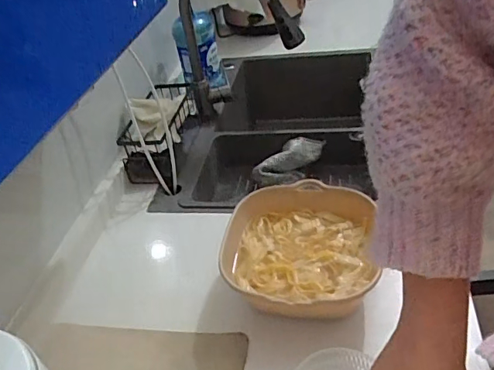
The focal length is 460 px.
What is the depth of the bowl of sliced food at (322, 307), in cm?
64.0
